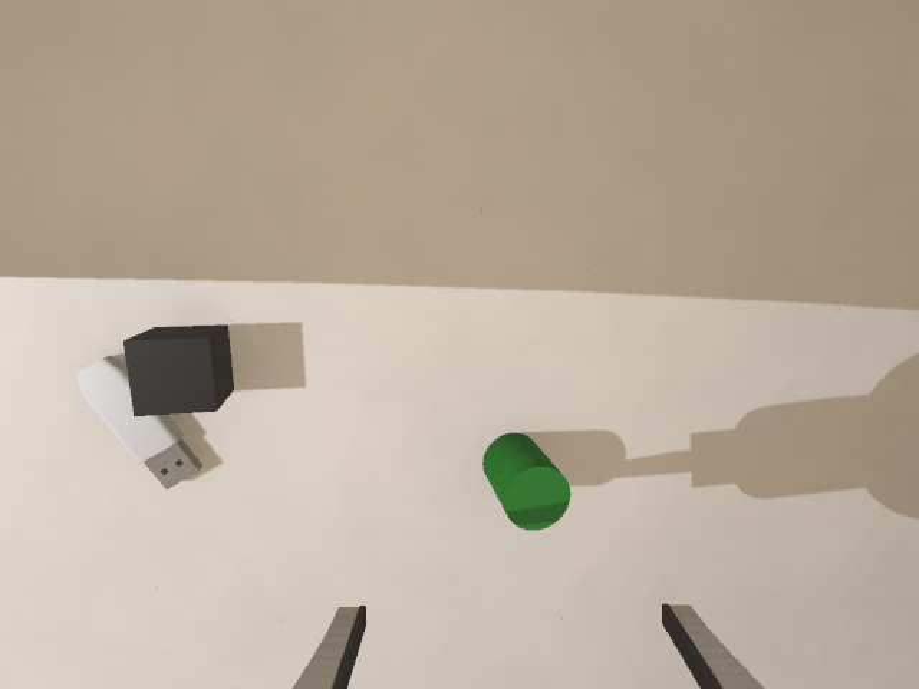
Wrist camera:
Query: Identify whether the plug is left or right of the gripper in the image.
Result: left
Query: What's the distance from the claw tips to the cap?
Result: 49 mm
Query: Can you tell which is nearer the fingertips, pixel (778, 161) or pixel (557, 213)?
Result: pixel (557, 213)
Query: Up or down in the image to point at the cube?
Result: up
